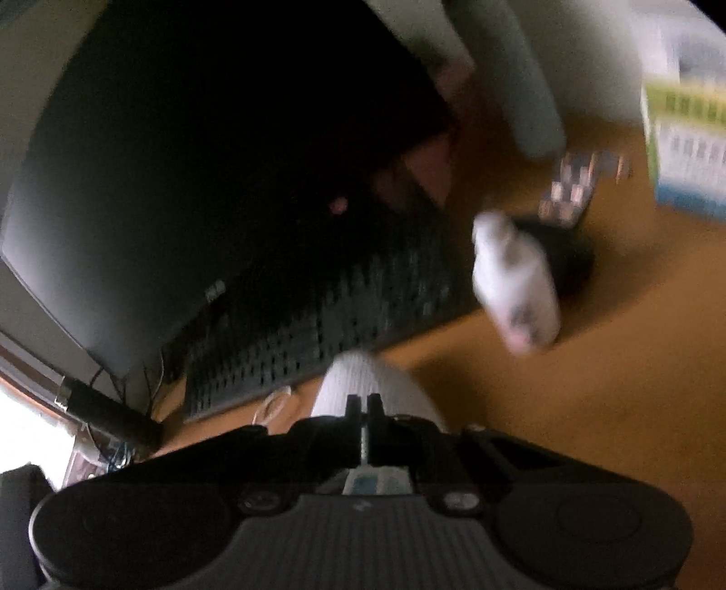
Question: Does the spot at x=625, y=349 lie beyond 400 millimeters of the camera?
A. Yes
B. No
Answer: B

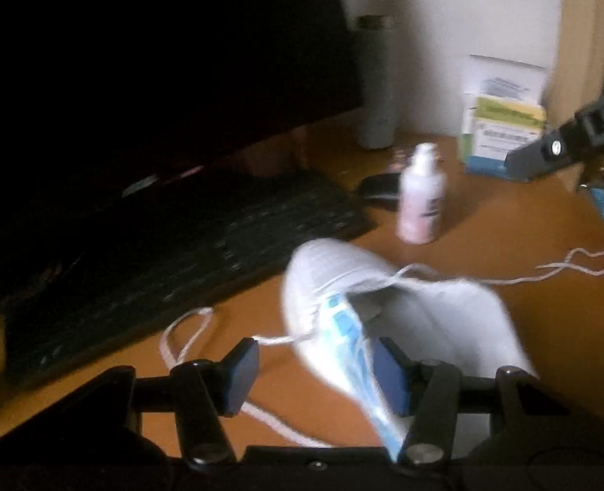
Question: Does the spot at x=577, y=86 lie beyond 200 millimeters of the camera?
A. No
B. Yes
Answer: B

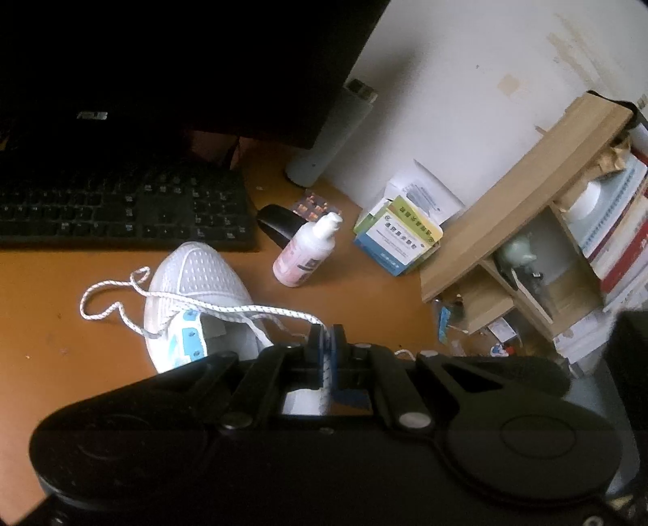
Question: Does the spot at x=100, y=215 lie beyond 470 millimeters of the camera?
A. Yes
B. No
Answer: B

